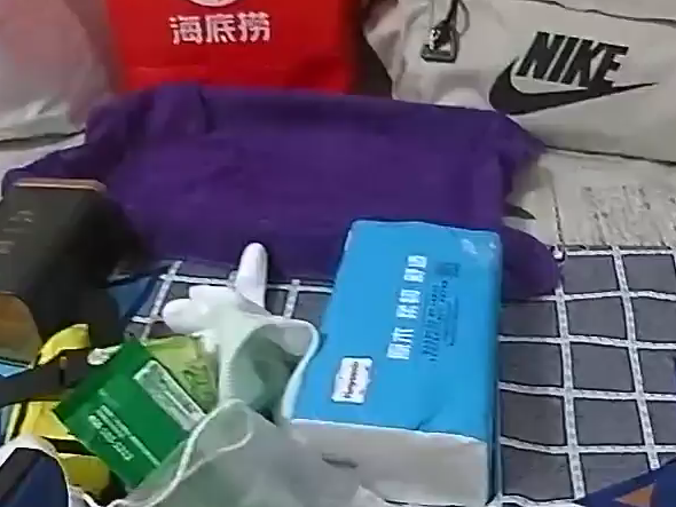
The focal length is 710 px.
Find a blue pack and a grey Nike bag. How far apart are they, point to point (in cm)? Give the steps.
Blue pack: at (392, 394), depth ≈ 31.0 cm
Grey Nike bag: at (608, 53), depth ≈ 55.6 cm
Gap across the image ≈ 30.5 cm
Depth gap = 55.6 - 31.0 = 24.6 cm
Distance = √(gap across the image² + depth gap²) = √(30.5² + 24.6²) = 39.2 cm
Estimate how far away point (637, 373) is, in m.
0.388
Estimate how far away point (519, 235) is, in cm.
45.4
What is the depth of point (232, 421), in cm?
30.8
